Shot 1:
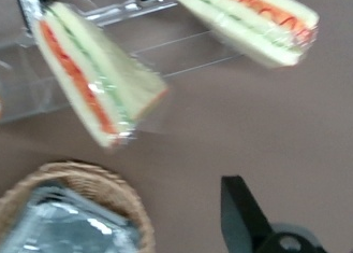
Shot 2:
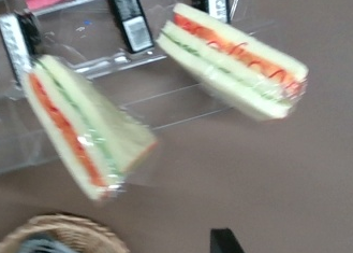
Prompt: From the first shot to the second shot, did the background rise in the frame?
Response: No.

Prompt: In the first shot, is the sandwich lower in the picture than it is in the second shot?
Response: No.

